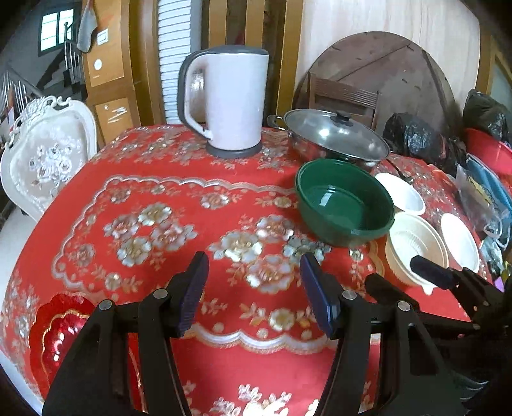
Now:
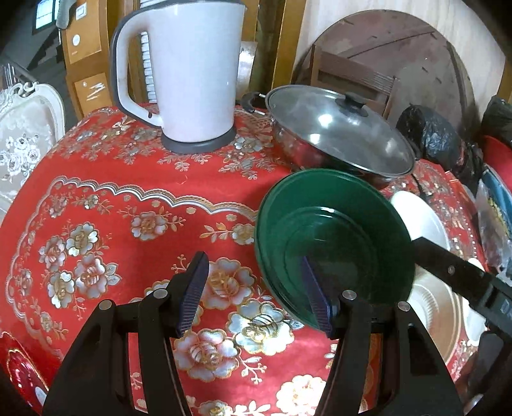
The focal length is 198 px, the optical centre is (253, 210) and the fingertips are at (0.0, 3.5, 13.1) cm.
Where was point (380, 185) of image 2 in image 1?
[367, 169]
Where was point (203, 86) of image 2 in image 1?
[243, 110]
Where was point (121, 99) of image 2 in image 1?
[186, 116]
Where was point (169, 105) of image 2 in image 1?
[219, 123]
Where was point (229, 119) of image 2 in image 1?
[259, 134]
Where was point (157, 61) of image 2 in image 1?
[212, 91]
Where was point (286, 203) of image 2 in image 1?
[308, 180]
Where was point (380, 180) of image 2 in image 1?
[366, 164]
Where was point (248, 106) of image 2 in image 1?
[273, 124]
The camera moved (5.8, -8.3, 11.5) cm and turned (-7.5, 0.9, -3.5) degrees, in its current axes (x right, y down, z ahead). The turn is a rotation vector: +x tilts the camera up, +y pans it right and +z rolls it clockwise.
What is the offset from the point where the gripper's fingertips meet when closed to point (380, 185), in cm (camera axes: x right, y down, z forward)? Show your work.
Match in image 1: (367, 169)
Lens distortion: too large to triangulate
Depth ~ 24.0 cm
Right of the camera ~ 18.2 cm
Down from the camera ~ -3.5 cm
From the fingertips = (right, down, depth) - fingertips = (18.2, -3.5, 24.0) - (0.0, 3.5, 13.1) = (18.2, -7.0, 10.9) cm
Would the fingertips close on that exact spot? no
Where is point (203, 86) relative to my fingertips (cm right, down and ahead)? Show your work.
Match in image 1: (243, 110)
Lens distortion: too large to triangulate
Depth ~ 22.3 cm
Right of the camera ~ -6.7 cm
Down from the camera ~ -16.7 cm
From the fingertips = (right, down, depth) - fingertips = (-6.7, -16.7, 22.3) - (0.0, 3.5, 13.1) = (-6.7, -20.2, 9.2) cm
Would the fingertips close on that exact spot? no
